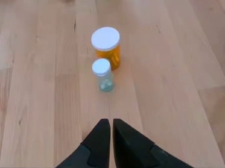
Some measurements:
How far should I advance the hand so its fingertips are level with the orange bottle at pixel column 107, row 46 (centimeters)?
20.6 cm

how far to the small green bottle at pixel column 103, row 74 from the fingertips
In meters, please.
0.182 m

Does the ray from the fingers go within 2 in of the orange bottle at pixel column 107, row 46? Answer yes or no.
yes

